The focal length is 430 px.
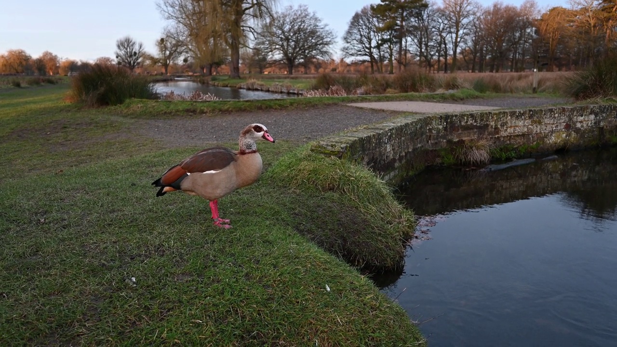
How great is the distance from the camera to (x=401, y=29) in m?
45.6

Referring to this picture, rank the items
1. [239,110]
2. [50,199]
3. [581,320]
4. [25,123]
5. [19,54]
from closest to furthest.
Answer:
[581,320] < [50,199] < [25,123] < [239,110] < [19,54]

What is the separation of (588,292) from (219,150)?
3862mm

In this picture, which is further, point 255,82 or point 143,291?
point 255,82

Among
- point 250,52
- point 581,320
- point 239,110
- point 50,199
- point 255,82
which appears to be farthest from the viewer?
point 250,52

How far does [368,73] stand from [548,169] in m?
11.7

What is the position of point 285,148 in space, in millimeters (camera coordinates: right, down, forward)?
(-396, -420, 7305)

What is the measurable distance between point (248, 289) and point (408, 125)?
617 centimetres

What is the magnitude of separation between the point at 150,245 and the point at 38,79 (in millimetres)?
37428

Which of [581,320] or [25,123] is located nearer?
[581,320]

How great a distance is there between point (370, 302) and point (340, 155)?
293cm

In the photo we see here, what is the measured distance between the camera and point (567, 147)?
1161 centimetres

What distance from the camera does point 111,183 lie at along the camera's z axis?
17.2 ft

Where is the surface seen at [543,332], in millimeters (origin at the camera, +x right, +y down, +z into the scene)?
(1989, 1348, 3650)

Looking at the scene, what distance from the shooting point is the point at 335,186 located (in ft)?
17.2

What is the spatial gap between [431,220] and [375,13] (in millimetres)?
43036

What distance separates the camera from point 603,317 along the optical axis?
3885mm

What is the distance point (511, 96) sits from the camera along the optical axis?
1822cm

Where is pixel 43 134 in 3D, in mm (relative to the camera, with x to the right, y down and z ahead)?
(-6026, -894, 9812)

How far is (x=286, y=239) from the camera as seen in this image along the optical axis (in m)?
3.75

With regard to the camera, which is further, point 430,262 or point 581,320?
point 430,262

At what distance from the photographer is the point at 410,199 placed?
7.49 meters

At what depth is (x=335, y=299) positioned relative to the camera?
3000 mm
